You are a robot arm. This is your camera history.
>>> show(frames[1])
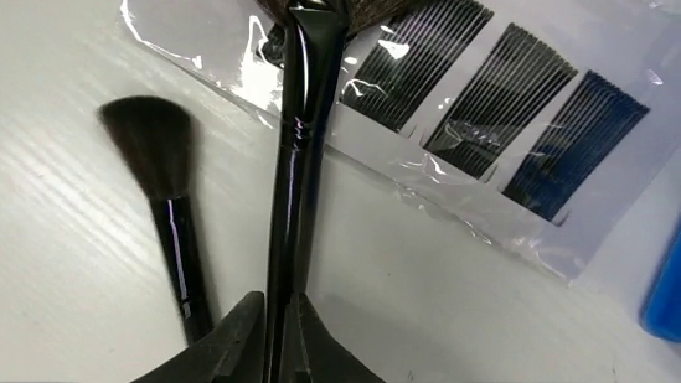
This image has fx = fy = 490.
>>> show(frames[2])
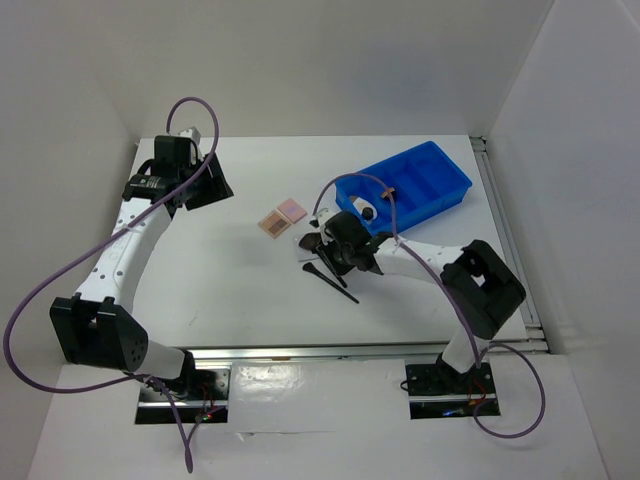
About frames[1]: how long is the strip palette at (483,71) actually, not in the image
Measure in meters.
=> About 0.044 m.
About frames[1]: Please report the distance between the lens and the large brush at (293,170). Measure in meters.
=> About 0.149 m.
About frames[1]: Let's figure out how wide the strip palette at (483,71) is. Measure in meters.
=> About 0.022 m.
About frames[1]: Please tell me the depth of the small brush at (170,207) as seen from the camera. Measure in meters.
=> About 0.156 m.
